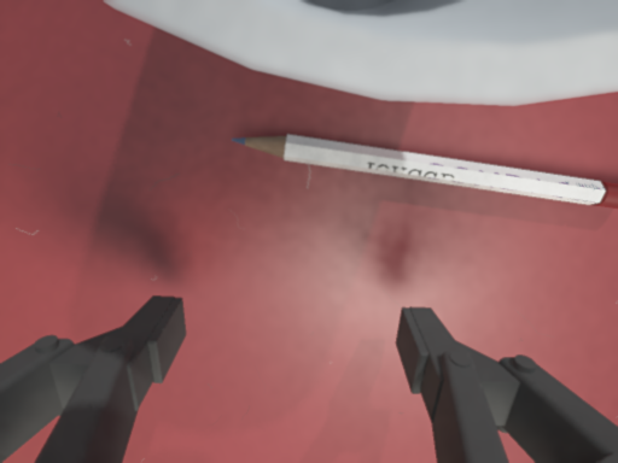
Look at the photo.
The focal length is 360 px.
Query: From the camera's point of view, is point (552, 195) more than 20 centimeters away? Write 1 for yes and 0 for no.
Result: 0
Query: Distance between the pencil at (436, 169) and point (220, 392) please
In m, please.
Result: I get 0.117 meters.
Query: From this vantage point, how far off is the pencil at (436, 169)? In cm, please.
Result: It's about 9.9 centimeters away.
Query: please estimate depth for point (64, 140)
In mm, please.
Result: Around 103 millimeters.
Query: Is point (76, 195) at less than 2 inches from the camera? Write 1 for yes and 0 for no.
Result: 0
